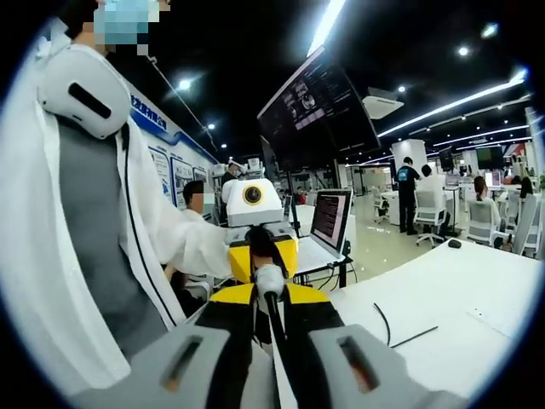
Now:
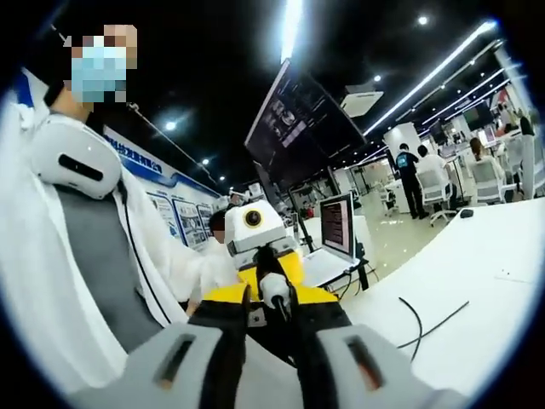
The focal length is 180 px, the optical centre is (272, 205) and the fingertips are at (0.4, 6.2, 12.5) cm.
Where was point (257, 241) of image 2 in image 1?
[252, 219]
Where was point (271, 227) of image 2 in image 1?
[269, 208]
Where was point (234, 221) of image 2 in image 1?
[232, 193]
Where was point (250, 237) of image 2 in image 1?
[246, 213]
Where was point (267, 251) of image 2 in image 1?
[262, 232]
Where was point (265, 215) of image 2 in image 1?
[265, 194]
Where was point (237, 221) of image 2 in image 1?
[235, 195]
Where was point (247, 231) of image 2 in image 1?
[244, 206]
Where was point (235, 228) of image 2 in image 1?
[232, 201]
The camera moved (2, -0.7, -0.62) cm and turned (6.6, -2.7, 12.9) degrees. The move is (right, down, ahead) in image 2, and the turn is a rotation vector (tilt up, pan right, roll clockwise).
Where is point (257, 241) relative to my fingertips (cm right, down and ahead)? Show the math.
In image 1: (252, 219)
Lens distortion: small
Without the rotation = (252, 219) rotated by (-6.6, 2.7, -12.9) degrees = (266, 243)
Disparity in x = 266 - 257 = 9 px, too small to triangulate
Depth by eye: about 25.0 cm
Right of the camera = (x - centre x) * depth / focal length = (257 - 272) * 25.0 / 180 = -2.1 cm
Down from the camera = (y - centre y) * depth / focal length = (241 - 205) * 25.0 / 180 = 5.0 cm
Offset = (right, down, depth) - fingertips = (-2.1, 5.0, 25.0) - (0.4, 6.2, 12.5) = (-2.5, -1.2, 12.5) cm
Between the fingers? no
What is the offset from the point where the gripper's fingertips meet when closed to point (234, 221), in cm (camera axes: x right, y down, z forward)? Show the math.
In image 1: (232, 193)
Lens distortion: small
Without the rotation = (232, 193) rotated by (-6.6, 2.7, -12.9) degrees = (241, 222)
Disparity in x = 241 - 234 = 7 px, too small to triangulate
Depth by eye: about 25.5 cm
Right of the camera = (x - centre x) * depth / focal length = (234 - 272) * 25.5 / 180 = -5.4 cm
Down from the camera = (y - centre y) * depth / focal length = (221 - 205) * 25.5 / 180 = 2.3 cm
Offset = (right, down, depth) - fingertips = (-5.4, 2.3, 25.5) - (0.4, 6.2, 12.5) = (-5.8, -3.9, 13.0) cm
Between the fingers? no
